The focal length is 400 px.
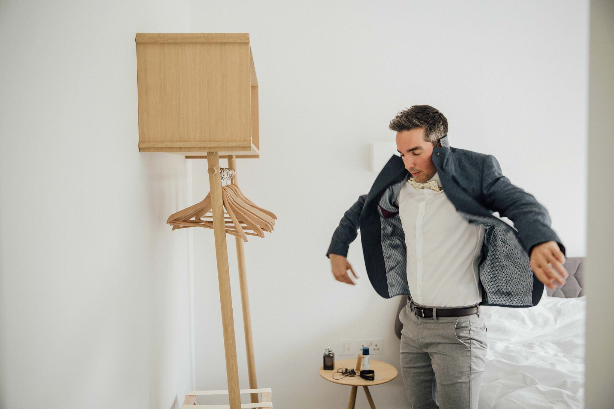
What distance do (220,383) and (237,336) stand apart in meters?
0.32

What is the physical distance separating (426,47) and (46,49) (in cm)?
236

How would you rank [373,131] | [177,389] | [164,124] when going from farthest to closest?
1. [373,131]
2. [177,389]
3. [164,124]

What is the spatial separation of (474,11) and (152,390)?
288cm

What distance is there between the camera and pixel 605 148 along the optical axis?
41 cm

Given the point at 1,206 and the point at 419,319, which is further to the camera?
the point at 419,319

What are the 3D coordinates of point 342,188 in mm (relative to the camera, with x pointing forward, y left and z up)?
(2629, -231, 107)

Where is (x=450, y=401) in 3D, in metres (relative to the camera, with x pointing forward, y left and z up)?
(1.43, -0.51, -0.69)

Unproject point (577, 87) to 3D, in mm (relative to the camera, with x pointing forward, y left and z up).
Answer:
(2846, -1901, 827)

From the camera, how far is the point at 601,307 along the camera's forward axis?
42 centimetres

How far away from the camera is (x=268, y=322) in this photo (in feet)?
8.55

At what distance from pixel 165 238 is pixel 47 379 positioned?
1008 millimetres

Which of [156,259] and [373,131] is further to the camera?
[373,131]

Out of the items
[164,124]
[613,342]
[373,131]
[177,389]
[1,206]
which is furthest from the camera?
[373,131]

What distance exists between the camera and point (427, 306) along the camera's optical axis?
151 centimetres

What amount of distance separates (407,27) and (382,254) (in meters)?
1.68

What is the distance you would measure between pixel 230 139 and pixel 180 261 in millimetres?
999

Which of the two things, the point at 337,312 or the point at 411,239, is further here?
the point at 337,312

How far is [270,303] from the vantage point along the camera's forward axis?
2.60m

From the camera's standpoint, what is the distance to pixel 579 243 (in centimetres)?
294

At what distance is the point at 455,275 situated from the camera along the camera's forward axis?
4.82 ft

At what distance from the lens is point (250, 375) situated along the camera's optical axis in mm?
2180

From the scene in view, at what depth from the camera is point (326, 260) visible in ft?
8.61
